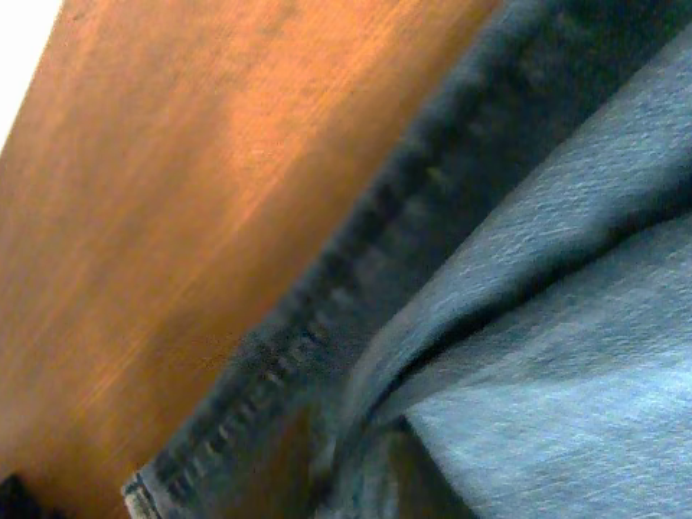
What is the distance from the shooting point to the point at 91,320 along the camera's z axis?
0.851 feet

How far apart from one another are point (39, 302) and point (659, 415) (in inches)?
12.24

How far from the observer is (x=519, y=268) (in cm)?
14.1

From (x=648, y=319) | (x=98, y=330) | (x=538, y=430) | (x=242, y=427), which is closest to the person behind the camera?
(x=648, y=319)

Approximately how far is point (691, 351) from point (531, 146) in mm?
71

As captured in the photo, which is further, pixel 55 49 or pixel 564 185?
pixel 55 49

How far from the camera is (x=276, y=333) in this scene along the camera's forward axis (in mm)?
194

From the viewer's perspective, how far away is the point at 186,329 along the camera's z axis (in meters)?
0.224

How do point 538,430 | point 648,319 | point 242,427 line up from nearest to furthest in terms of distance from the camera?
point 648,319 → point 538,430 → point 242,427

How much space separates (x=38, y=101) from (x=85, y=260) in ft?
0.282

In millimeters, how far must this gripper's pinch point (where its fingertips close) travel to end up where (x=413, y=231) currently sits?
81

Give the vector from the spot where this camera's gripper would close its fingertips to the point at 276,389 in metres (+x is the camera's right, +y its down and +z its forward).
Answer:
(-0.030, 0.021, 0.103)

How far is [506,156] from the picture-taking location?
14.2cm

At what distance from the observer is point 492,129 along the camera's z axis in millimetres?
143

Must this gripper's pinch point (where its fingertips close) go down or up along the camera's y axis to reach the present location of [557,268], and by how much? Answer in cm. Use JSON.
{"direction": "up", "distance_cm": 3.1}

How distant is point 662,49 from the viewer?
0.117 metres

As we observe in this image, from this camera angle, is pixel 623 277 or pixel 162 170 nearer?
pixel 623 277

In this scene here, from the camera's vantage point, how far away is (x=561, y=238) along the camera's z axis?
0.135 meters

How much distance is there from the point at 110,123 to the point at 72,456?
210 millimetres

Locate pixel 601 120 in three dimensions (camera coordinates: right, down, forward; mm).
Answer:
(69, -38, 125)

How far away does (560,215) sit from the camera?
0.437 feet

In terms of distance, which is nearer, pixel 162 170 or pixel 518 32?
pixel 518 32

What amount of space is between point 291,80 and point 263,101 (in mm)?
15

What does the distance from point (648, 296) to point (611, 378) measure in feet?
0.086

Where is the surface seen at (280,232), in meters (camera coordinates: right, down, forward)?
(-0.026, -0.011, 0.188)

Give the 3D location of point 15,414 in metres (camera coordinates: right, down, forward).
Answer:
(-0.225, 0.105, 0.319)

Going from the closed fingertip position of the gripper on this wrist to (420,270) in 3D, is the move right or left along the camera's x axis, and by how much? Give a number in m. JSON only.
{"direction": "right", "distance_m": 0.025}
